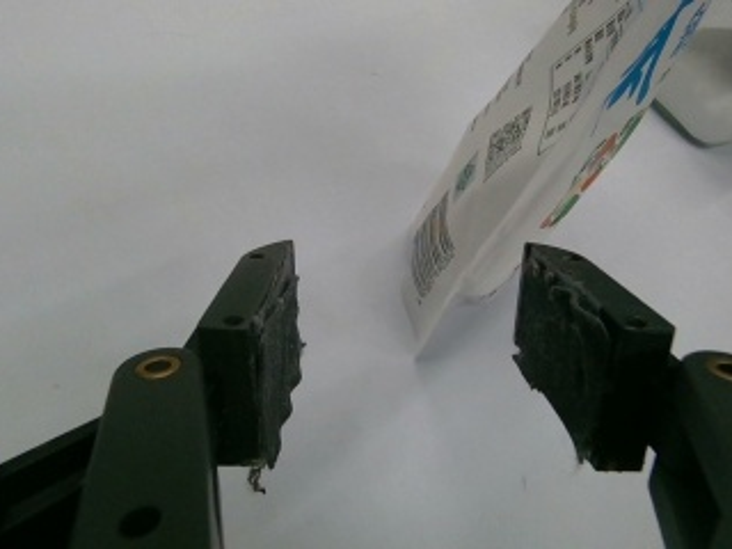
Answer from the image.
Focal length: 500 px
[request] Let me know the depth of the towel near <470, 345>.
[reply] I can't spot any towel.
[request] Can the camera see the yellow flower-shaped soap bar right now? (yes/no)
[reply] no
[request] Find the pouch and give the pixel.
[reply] <515, 147>
